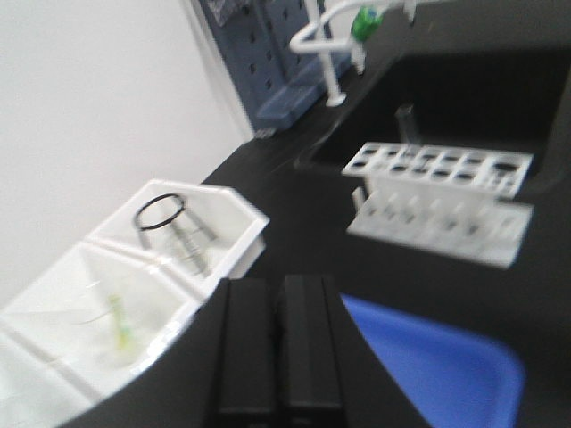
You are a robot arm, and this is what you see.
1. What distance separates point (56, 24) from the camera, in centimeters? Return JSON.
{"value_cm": 67.4}
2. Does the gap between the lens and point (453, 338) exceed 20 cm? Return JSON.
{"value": true}
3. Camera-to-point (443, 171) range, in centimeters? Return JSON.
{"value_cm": 56.0}
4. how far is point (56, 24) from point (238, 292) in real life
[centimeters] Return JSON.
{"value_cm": 71.3}
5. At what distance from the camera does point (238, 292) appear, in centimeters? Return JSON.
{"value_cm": 11.0}
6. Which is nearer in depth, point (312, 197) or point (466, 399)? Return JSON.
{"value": "point (466, 399)"}
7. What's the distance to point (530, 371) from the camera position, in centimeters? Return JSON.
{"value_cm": 43.0}
